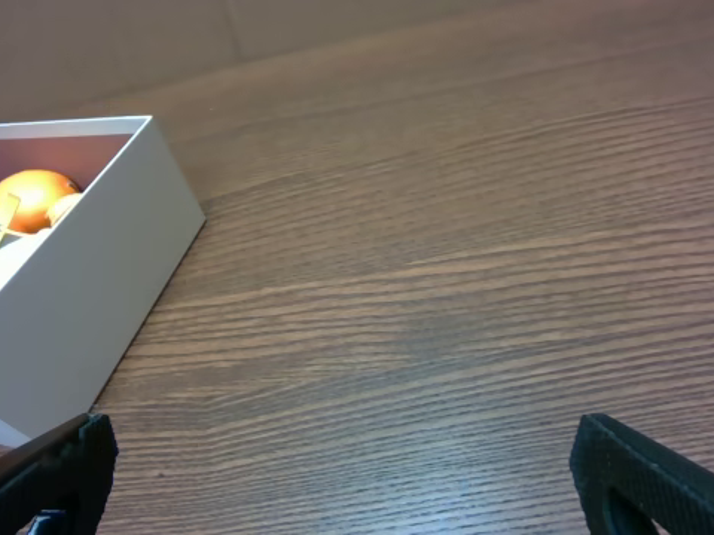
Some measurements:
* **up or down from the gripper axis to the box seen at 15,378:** down
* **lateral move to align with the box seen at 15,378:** 15 centimetres to the left
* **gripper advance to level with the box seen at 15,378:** 11 centimetres
